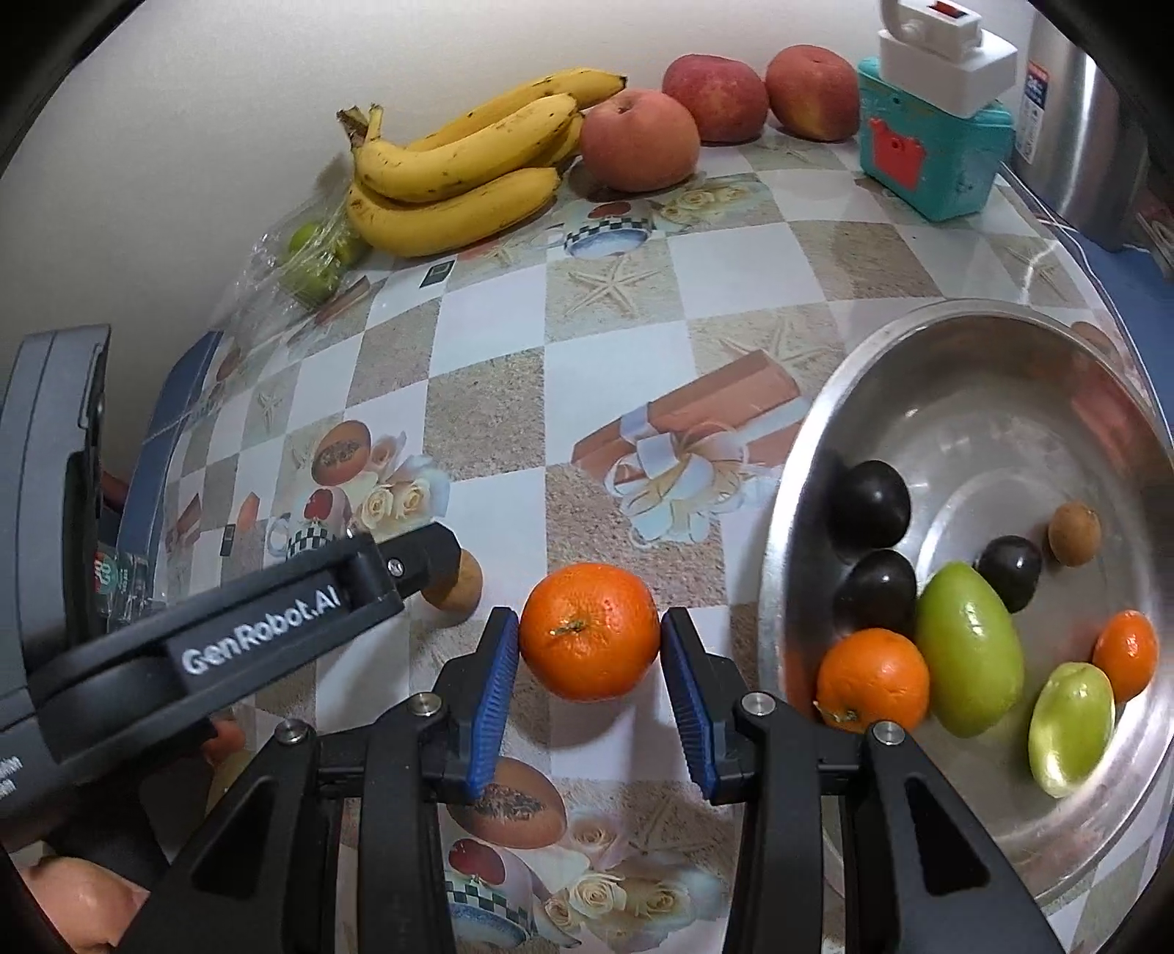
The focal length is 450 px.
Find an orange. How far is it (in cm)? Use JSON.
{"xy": [588, 634], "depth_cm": 11.1}
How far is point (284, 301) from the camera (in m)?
0.342
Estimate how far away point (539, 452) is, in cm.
18.7
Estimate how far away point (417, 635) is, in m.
0.180
